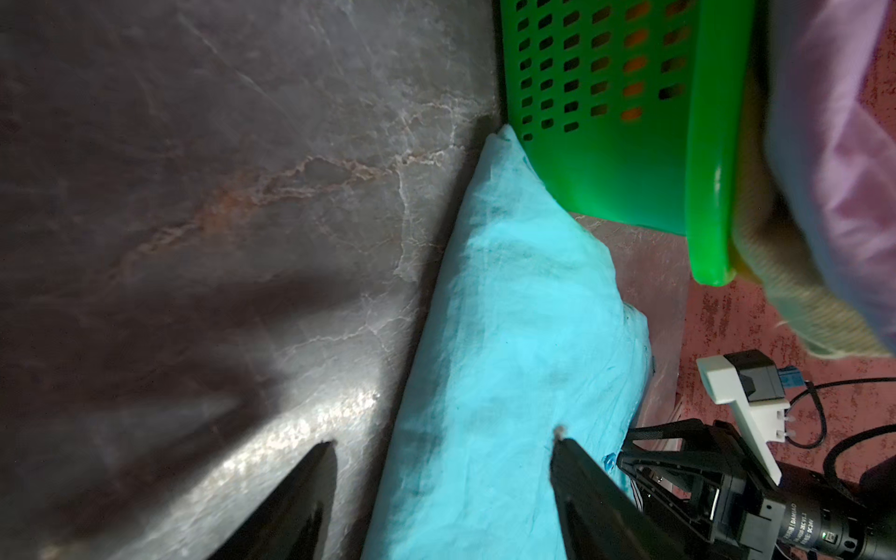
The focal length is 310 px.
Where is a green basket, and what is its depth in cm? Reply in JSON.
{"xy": [626, 73], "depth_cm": 11.1}
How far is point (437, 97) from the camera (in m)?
0.14
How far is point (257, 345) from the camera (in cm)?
9.8
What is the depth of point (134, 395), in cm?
8.0
